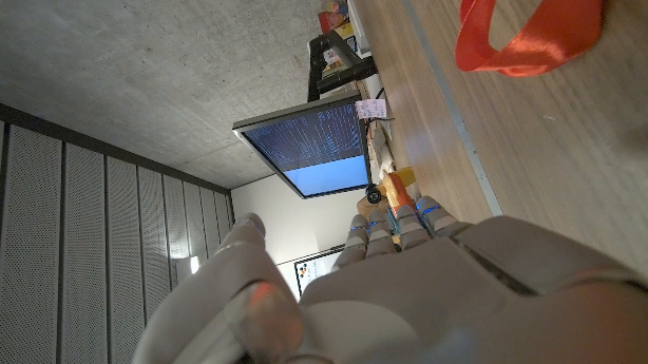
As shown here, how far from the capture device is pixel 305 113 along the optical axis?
25.51 inches

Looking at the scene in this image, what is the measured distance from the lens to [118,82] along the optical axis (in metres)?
1.20

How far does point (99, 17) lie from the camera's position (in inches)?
37.35

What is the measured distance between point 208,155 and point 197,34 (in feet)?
3.22

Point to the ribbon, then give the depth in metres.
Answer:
[527,32], 0.103 metres

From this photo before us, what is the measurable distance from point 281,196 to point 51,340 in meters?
1.75

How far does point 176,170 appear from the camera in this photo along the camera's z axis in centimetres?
198.8

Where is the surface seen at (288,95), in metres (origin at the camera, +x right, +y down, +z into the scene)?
(-0.223, -0.497, 1.506)

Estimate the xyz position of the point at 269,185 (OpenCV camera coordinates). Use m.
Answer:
(-0.596, 0.039, 2.565)

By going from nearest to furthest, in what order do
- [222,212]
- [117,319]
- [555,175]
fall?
1. [555,175]
2. [117,319]
3. [222,212]

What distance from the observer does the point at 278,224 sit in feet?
7.95

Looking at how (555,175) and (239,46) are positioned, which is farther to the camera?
(239,46)

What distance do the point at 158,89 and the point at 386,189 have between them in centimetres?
132.4

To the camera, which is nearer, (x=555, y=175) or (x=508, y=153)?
(x=555, y=175)

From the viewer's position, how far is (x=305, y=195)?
1.09 m

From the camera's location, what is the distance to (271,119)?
0.66 m

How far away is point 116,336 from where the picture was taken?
3.964 ft

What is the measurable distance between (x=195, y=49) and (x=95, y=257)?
3.782 ft
